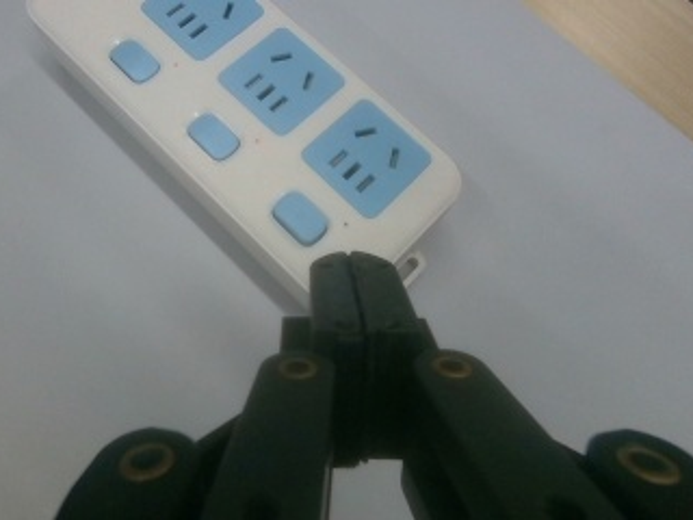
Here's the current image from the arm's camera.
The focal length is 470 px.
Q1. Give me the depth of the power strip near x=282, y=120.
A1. Approximately 16.4 centimeters.

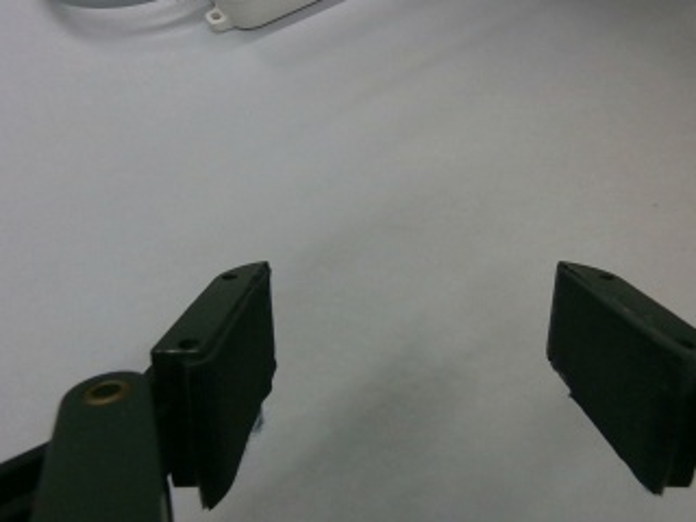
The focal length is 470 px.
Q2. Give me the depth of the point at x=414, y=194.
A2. Approximately 17.2 centimeters.

